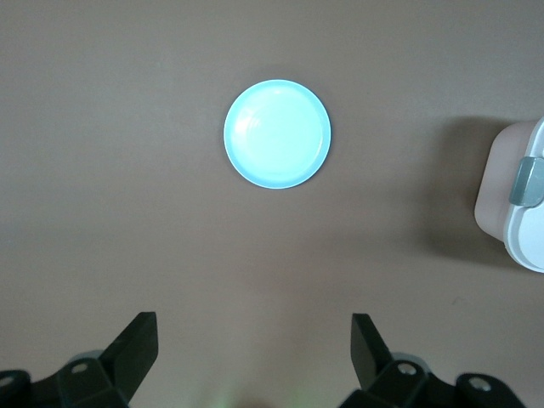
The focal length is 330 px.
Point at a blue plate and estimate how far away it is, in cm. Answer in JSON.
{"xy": [276, 123], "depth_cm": 57.8}
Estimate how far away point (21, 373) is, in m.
0.100
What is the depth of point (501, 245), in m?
0.602
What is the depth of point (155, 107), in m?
0.590
